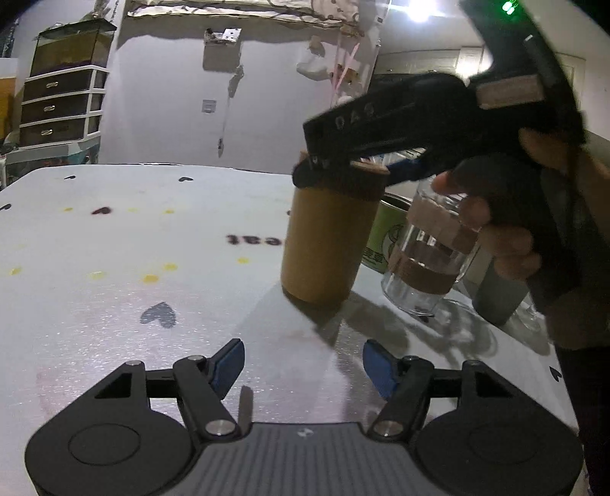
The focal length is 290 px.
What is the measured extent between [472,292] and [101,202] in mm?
538

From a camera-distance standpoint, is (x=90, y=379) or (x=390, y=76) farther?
(x=390, y=76)

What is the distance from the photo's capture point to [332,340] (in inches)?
8.50

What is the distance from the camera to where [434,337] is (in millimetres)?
248

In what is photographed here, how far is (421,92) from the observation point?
0.286ft

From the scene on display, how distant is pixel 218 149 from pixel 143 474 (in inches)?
47.62

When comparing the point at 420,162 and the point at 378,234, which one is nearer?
the point at 420,162

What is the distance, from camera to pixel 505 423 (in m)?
0.051

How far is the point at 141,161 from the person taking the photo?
3.188 feet

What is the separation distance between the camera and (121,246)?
25.0 centimetres

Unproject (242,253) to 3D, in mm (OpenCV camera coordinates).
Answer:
(-65, -26, 295)

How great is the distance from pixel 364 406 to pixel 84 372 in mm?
182

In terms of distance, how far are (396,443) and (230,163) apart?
1220 mm

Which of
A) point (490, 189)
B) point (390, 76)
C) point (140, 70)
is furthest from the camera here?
point (390, 76)

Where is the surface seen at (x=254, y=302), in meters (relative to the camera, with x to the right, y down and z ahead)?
(-0.041, 0.020, 0.233)

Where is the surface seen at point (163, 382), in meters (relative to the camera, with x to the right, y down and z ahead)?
(-0.049, 0.037, 0.086)

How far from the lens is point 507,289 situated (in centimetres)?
27.1

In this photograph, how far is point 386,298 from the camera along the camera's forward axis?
0.287 meters

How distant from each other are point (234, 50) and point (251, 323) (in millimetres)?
1132

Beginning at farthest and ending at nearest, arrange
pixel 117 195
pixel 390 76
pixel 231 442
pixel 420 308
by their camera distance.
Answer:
pixel 390 76 > pixel 117 195 > pixel 420 308 > pixel 231 442

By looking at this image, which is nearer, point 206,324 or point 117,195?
point 206,324

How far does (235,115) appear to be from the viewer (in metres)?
0.996

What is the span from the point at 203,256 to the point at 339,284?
136 mm
